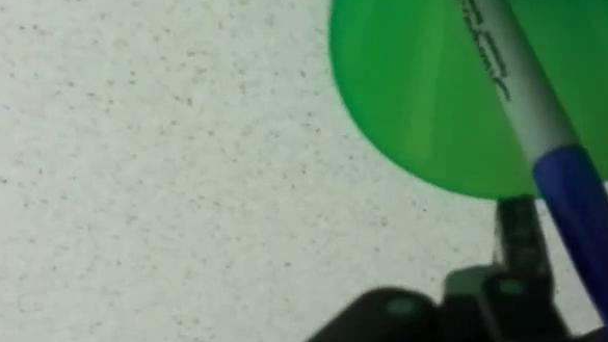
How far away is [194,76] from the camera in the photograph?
0.255 meters

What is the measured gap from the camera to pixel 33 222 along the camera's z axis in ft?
1.002

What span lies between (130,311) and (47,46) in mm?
121

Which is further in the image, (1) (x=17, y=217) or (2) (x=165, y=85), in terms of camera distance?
(1) (x=17, y=217)

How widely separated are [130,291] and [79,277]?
2.0 cm

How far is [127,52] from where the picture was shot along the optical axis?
253 millimetres

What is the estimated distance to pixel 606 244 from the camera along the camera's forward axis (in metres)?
0.133

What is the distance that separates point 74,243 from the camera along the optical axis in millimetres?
310

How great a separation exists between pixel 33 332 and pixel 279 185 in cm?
13.6

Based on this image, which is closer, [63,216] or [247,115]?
[247,115]

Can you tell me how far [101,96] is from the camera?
10.44 inches

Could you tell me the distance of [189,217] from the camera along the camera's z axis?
29.4cm

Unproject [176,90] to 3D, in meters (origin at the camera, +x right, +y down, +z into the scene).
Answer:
(-0.040, -0.026, 0.260)

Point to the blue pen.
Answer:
(538, 117)

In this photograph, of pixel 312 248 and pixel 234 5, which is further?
pixel 312 248

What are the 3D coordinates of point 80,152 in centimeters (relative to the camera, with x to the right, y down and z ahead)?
(-7.5, -0.7, 28.2)

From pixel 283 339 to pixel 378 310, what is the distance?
218mm

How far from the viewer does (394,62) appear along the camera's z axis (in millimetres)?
153
